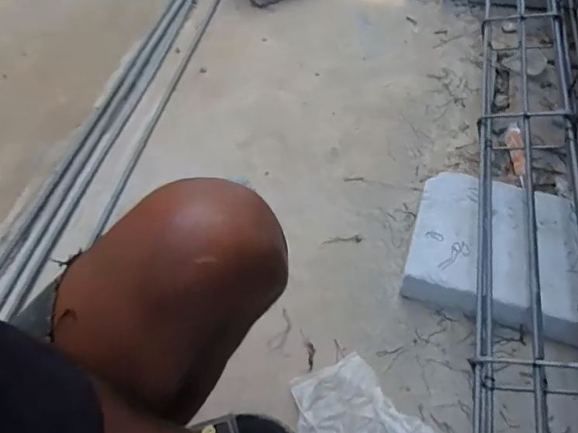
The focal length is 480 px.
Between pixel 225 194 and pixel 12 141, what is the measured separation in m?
0.754

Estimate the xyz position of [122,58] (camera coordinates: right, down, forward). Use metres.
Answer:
(-0.340, -0.335, 1.024)

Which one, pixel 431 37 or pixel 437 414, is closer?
pixel 437 414

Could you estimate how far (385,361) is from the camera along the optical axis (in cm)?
66.2

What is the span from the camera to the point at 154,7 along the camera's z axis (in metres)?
1.183

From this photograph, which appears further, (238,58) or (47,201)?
(238,58)

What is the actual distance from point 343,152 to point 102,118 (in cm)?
45.4

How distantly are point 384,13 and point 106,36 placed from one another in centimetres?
64.6

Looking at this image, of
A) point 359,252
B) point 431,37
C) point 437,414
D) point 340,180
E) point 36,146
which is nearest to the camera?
point 437,414

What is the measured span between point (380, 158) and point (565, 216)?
323mm

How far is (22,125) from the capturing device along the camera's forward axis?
945 millimetres

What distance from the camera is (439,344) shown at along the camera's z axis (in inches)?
25.97

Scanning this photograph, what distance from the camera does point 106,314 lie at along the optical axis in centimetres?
31.2

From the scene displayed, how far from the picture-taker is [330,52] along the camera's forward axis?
1012mm

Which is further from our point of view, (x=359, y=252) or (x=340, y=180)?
(x=340, y=180)

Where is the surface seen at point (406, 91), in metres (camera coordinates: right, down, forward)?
(0.244, -0.259, 0.938)

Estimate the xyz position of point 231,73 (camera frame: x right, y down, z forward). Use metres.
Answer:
(-0.115, -0.304, 0.996)

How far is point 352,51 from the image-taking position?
3.275 feet

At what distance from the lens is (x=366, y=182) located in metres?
0.819

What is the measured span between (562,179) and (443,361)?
381mm

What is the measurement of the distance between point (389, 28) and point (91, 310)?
94.2 centimetres

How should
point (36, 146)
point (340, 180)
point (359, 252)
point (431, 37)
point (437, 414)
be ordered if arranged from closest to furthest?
1. point (437, 414)
2. point (359, 252)
3. point (340, 180)
4. point (36, 146)
5. point (431, 37)

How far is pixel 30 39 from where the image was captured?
3.518 feet
